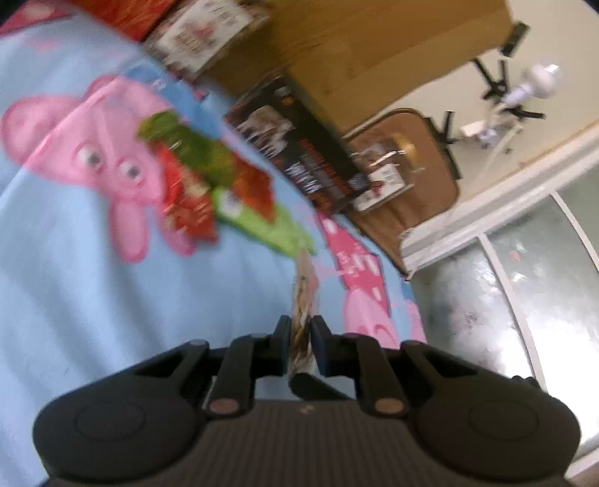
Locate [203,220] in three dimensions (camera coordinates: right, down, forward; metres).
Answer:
(-0.062, -0.022, 0.160)

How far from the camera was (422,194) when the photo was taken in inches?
25.41

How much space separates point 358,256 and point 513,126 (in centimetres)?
46.0

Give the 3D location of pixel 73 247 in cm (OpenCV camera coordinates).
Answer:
(-10.7, -0.5, 9.4)

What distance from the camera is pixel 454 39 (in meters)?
0.330

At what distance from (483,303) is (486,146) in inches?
15.04

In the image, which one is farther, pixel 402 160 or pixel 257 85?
pixel 402 160

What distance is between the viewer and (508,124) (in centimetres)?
43.6

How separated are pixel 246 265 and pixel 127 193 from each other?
99 millimetres

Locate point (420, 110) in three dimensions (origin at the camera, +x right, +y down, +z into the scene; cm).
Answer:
(22.8, -29.3, 46.7)

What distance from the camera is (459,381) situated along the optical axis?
64 mm

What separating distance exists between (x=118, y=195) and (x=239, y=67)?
1.096 feet

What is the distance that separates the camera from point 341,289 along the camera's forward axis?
0.316 metres

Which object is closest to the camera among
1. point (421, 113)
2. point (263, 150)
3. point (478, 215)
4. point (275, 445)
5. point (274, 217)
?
point (275, 445)

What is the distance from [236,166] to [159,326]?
0.497ft

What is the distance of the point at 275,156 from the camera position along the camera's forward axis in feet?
1.041

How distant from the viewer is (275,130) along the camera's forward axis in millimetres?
295

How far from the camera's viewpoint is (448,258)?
0.709 metres

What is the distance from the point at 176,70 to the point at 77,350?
29.2 centimetres

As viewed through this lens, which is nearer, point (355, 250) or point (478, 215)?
point (355, 250)

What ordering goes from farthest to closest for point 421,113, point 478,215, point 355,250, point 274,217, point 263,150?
point 478,215, point 421,113, point 355,250, point 263,150, point 274,217

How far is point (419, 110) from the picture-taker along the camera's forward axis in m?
0.467
